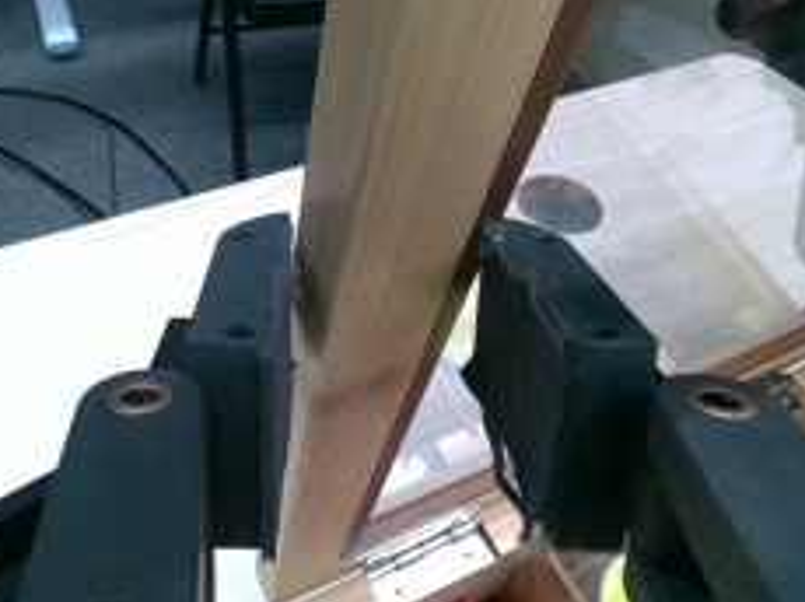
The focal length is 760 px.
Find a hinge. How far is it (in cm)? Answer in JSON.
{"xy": [446, 551], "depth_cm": 22.0}
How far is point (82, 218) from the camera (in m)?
1.27
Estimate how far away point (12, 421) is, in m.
0.32
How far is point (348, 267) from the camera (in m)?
0.10
